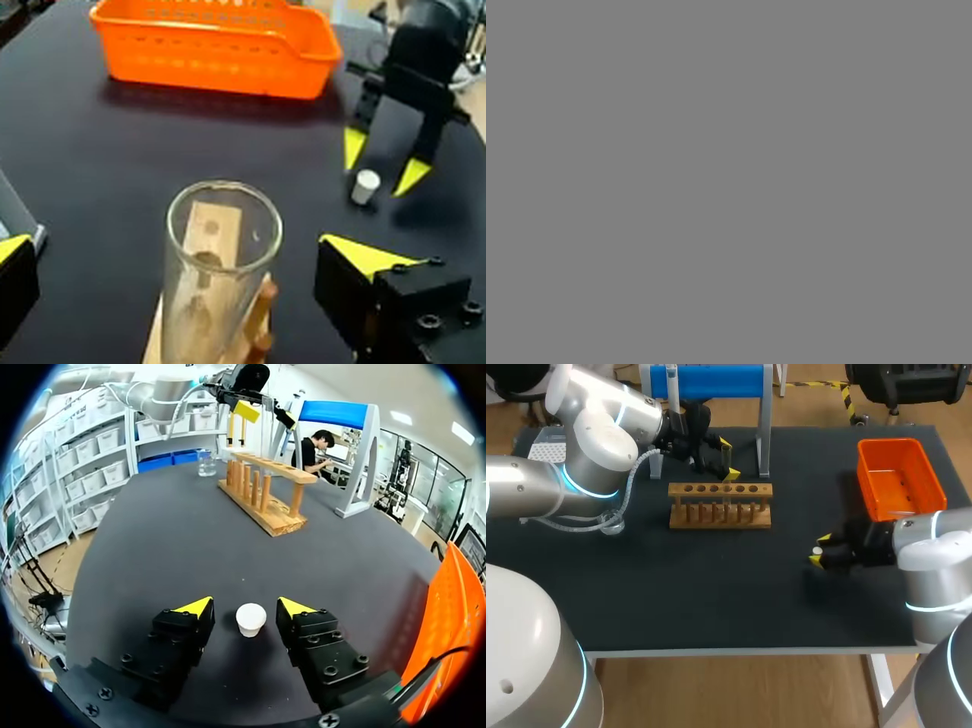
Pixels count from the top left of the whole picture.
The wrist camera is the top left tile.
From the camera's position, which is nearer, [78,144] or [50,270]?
[50,270]

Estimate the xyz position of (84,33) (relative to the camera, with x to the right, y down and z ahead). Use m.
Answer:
(-0.240, -0.223, 0.522)

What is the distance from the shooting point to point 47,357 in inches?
8.71

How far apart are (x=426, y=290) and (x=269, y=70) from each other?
1.237 ft

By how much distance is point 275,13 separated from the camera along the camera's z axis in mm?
504

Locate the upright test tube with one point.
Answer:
[223,266]

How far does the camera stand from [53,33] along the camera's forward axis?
51.2 cm

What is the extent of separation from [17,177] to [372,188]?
32.7cm

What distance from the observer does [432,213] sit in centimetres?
35.9

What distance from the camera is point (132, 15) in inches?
19.59

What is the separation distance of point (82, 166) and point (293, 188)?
0.20m

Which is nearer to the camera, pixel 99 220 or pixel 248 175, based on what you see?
pixel 99 220

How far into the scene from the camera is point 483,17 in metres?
2.08

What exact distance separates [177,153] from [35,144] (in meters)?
0.15

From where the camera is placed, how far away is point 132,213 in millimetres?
318

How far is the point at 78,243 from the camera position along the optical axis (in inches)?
11.35

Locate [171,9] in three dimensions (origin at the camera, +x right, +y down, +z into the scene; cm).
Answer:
(-9.7, -24.2, 50.1)

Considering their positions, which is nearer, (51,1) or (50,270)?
(50,270)
